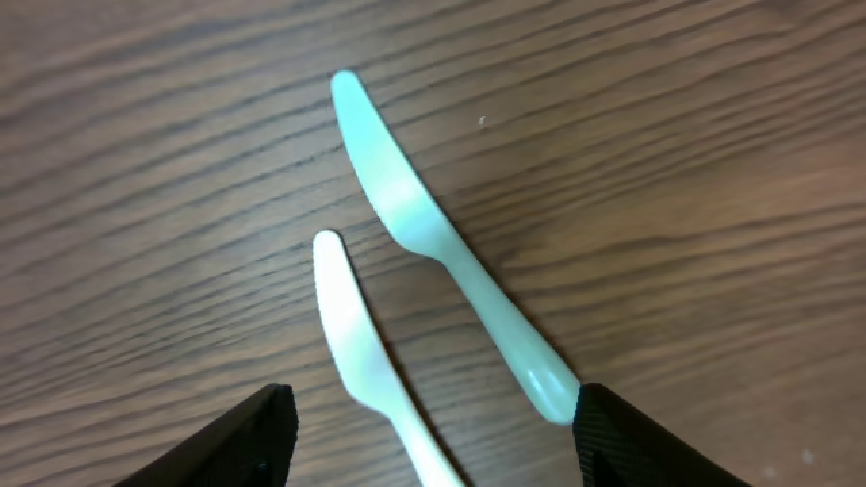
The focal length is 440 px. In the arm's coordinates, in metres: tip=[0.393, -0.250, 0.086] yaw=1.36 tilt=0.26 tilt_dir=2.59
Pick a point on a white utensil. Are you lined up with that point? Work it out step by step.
White utensil: pixel (368, 374)
Going straight down, the gripper lands at: (410, 286)
Gap right in the image ≈ -0.019 m
Gap up in the image ≈ -0.037 m
Image right, in the arm's axes = (cos(yaw), sin(yaw)) = (cos(1.36), sin(1.36)) = (0.209, 0.978)
Image up, in the arm's axes = (-sin(yaw), cos(yaw)) = (-0.978, 0.209)
Move = gap right × image right + gap up × image up = -0.019 × (0.209, 0.978) + (-0.037) × (-0.978, 0.209) = (0.032, -0.026) m
New position = tip + move = (0.393, -0.250) + (0.032, -0.026) = (0.425, -0.276) m
Distance to move = √(0.032² + (-0.026)²) = 0.041 m
Lined up (within 0.02 m)? 0.041 ≥ 0.02, so no
